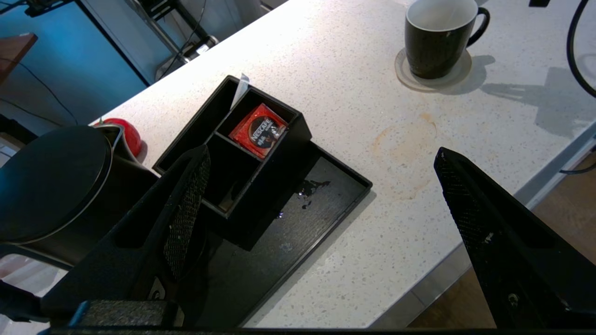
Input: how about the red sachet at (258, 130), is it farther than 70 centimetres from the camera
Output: No
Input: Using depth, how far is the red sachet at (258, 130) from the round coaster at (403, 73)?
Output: 25.4 centimetres
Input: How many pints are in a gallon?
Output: Eight pints.
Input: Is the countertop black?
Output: No, it's pale and speckled.
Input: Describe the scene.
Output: A pale speckled countertop holds a dark mug on a coaster and a black tray with a divided box containing a red packet. A dark, rounded container that looks like a kettle is on the left, and black gripper fingers reach in from the edges.
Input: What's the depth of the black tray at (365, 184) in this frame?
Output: 39.7 centimetres
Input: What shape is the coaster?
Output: The coaster is round.
